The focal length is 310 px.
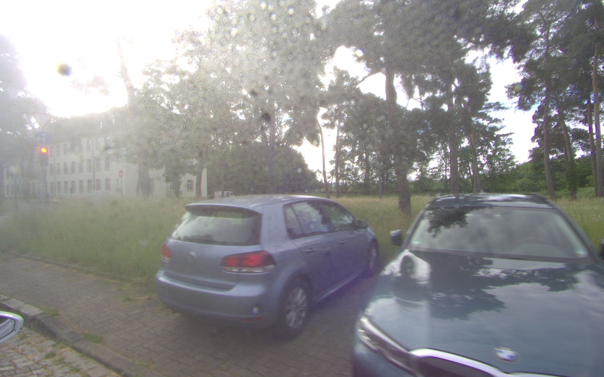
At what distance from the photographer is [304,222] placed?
3.98 meters

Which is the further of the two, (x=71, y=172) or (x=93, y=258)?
(x=71, y=172)

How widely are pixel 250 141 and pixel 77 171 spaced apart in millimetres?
50740

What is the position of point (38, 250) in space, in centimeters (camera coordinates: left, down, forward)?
(616, 139, 733)

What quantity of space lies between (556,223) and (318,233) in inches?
99.7

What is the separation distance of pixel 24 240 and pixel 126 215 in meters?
3.48

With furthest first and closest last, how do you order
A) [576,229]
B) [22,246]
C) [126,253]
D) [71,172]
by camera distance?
[71,172] → [22,246] → [126,253] → [576,229]

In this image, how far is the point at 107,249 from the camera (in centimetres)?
632

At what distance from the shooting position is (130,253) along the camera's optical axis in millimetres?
5475

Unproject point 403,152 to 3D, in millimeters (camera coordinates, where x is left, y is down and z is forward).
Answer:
(-2488, -852, 7712)

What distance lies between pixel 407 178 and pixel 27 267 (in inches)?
465

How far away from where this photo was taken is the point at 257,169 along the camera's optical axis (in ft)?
78.8

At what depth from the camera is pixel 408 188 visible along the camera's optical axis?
12499mm

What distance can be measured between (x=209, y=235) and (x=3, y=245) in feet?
28.6

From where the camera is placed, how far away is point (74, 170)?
59.6 m

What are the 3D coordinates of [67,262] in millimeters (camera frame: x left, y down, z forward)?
(4737, 1433, 6311)

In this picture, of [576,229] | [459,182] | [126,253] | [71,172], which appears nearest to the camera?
[576,229]

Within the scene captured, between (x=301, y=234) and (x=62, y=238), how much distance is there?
6.31 meters

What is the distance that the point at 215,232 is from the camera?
3.69 metres

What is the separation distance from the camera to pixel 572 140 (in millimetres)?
43079

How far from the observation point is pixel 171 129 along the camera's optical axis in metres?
29.0

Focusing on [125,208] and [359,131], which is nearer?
[125,208]

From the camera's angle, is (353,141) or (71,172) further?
(71,172)
